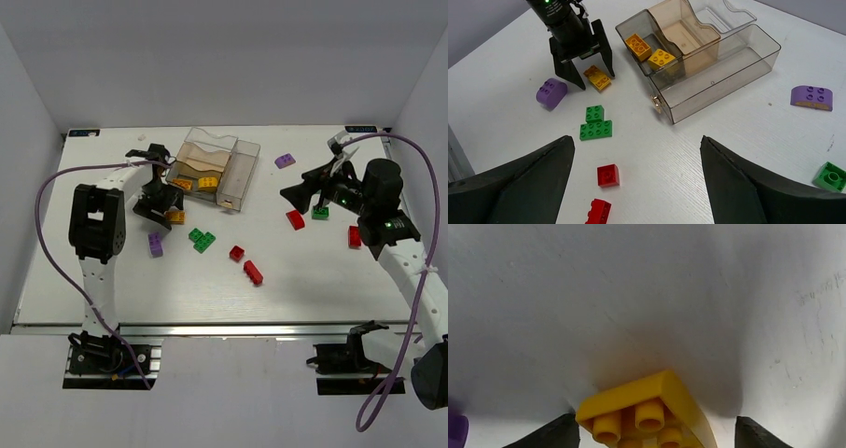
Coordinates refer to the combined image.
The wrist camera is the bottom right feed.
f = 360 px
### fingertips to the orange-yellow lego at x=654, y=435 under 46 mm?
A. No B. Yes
B. Yes

